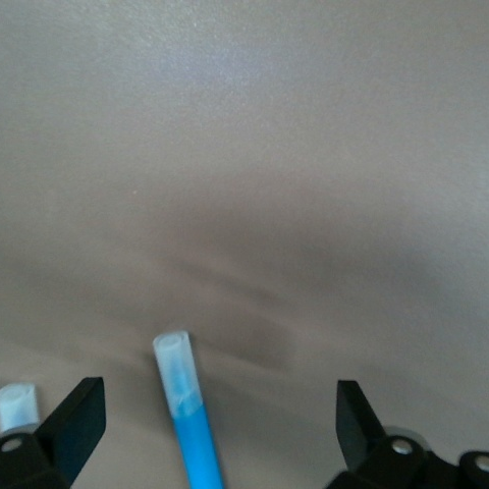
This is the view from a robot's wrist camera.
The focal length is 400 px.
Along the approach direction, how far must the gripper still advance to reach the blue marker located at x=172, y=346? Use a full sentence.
The forward offset of the blue marker located at x=172, y=346 from the gripper's fingertips along the tool axis is 1.1 cm.
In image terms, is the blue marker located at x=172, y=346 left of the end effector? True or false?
true
